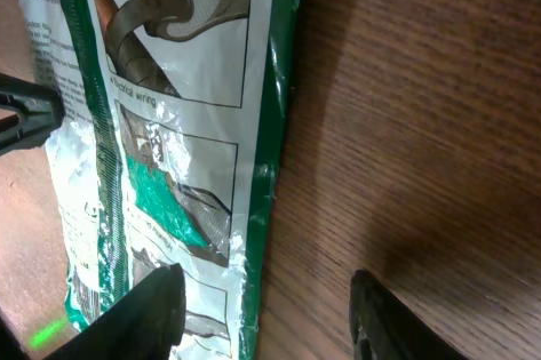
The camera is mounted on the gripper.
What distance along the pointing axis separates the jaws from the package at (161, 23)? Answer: about 0.026 metres
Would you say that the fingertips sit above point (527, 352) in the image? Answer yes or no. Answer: yes
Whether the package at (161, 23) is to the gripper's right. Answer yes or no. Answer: no
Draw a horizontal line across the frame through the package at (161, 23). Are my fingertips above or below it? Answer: below
